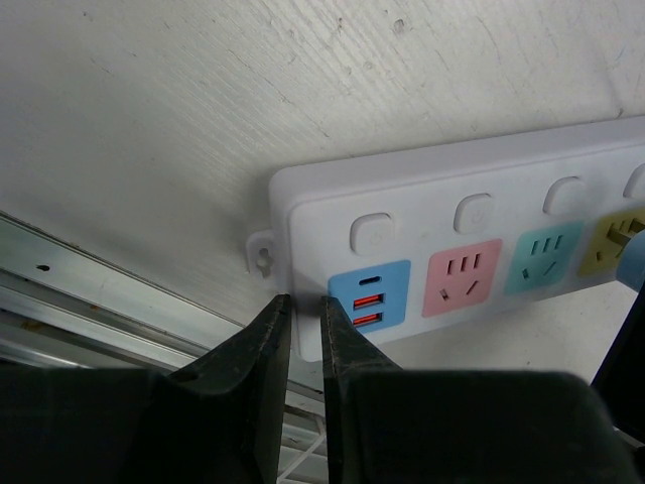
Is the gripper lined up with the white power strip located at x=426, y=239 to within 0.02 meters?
no
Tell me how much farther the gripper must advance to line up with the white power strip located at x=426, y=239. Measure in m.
0.014 meters from the fingertips.
